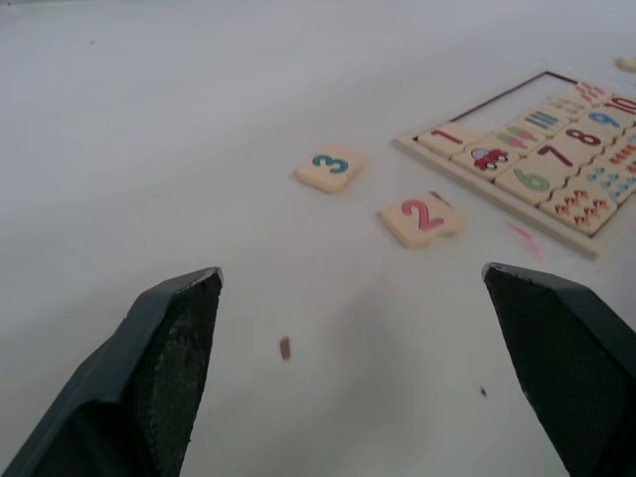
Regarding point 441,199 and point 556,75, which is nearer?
point 441,199

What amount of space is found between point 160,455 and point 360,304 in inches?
4.03

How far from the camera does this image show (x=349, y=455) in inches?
4.58

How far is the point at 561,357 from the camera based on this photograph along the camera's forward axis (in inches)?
2.82

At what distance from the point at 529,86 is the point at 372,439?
0.305 m

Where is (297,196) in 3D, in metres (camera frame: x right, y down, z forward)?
(-0.011, -0.022, 0.202)

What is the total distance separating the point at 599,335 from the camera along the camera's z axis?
64 mm

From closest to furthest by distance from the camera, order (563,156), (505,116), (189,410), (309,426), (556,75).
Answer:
(189,410) → (309,426) → (563,156) → (505,116) → (556,75)

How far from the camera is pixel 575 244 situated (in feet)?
0.609

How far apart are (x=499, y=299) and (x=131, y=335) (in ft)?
0.269

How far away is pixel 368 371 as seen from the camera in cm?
13.7

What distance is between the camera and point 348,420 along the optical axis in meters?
0.124

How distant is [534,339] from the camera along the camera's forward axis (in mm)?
81

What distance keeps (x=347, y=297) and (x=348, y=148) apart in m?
0.110

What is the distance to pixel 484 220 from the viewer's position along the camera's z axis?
0.644 ft

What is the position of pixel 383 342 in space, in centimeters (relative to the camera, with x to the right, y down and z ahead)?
(2.4, 3.8, 14.5)

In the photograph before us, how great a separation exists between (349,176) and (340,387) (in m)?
0.119

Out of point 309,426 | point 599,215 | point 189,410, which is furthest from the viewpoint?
point 599,215

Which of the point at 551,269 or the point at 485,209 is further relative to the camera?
the point at 485,209

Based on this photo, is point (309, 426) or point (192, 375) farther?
point (309, 426)

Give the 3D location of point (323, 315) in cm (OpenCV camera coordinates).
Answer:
(0.2, 3.0, 15.2)

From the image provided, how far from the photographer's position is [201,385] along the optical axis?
0.085 meters
